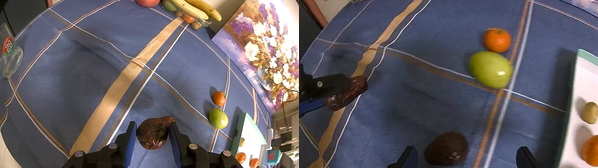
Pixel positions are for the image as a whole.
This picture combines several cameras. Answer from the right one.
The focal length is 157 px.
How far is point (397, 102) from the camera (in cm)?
18.6
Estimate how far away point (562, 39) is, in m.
0.20
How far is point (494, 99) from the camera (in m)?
0.18
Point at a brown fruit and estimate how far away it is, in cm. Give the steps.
Pixel: (446, 148)
Opposite edges: (446, 132), (446, 166)
Apparent span = 166 − 132 = 34 px
Actual span ≈ 3.1 cm
Distance from the camera = focal length × actual span ÷ apparent span = 157 × 3.1 ÷ 34 = 14.3 cm
